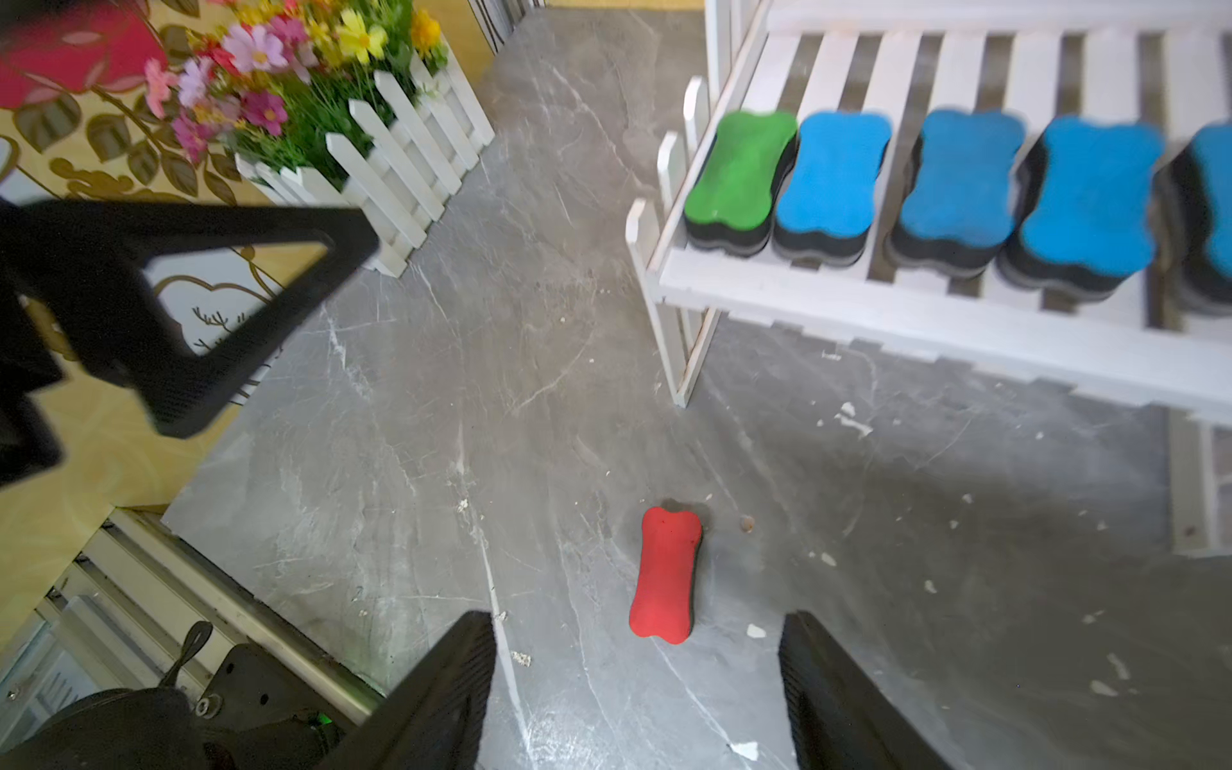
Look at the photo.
Would you mind estimating how wide the red eraser is?
about 3.2 centimeters
For this image, determine the depth of the red eraser.
about 25.3 centimeters
